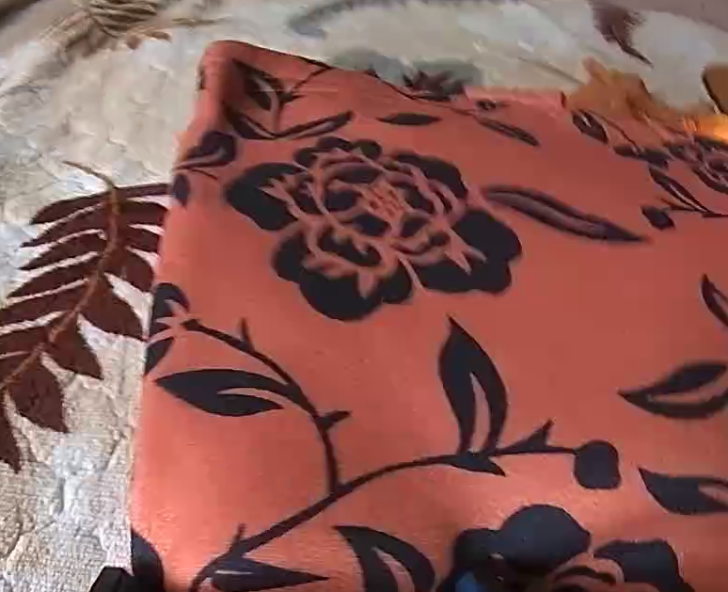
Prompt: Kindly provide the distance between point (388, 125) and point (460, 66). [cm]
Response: ~14.5 centimetres

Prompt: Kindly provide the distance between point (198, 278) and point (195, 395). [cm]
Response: ~3.5 centimetres

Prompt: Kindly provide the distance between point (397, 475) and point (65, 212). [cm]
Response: ~16.6 centimetres

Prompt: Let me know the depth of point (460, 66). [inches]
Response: ~12.1 inches

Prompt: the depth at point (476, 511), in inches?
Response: ~4.2 inches

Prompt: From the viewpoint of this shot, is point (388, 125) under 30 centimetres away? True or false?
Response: true

